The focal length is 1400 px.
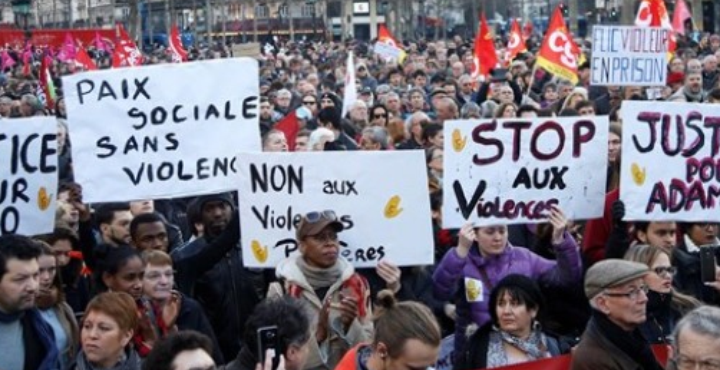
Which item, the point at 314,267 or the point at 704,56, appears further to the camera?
the point at 704,56

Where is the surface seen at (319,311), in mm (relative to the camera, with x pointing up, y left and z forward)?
(-572, 184, 6309)

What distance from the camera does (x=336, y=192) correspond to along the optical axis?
7160 millimetres

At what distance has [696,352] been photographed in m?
4.96

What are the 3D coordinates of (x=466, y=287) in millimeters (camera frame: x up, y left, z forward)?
(-518, -539, 7084)

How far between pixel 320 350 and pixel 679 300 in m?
1.75

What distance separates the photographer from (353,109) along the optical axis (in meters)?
15.7

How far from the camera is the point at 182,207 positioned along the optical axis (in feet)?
35.5

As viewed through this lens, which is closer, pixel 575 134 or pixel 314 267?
pixel 314 267

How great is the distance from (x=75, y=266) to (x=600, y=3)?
158 feet

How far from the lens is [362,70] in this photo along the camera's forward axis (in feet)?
81.7

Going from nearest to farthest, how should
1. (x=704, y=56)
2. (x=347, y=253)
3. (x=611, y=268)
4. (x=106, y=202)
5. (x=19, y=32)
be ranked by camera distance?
(x=611, y=268)
(x=347, y=253)
(x=106, y=202)
(x=704, y=56)
(x=19, y=32)

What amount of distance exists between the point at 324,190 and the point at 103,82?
172cm

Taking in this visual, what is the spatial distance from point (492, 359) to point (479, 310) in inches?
36.9

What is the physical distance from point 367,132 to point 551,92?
22.5 feet

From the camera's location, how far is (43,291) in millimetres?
6468

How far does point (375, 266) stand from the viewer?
7.00 meters

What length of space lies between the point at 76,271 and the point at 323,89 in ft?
53.0

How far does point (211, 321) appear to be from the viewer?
25.7 ft

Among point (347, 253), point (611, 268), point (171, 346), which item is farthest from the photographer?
point (347, 253)

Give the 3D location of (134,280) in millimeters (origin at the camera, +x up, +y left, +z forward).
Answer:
(-462, 1095, 6762)

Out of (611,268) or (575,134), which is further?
(575,134)

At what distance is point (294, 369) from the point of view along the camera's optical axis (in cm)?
523
